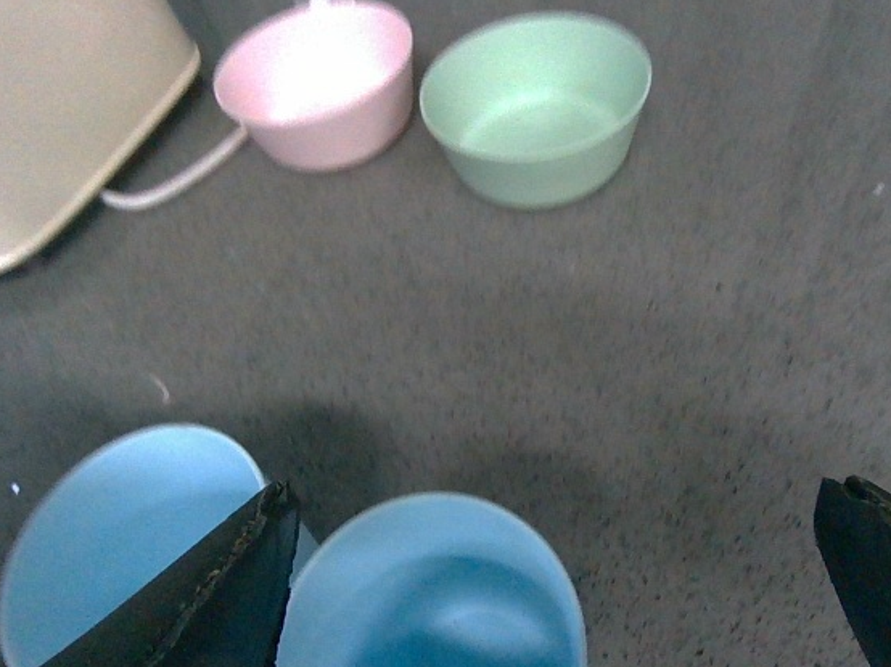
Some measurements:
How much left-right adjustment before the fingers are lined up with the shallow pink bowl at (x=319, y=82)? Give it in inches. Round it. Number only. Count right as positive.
-5
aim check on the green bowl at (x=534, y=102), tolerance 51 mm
yes
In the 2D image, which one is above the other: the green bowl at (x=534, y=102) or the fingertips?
the green bowl at (x=534, y=102)
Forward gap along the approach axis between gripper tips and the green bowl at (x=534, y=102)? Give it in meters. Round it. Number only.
0.33
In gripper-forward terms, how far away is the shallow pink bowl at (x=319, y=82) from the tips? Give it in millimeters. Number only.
381
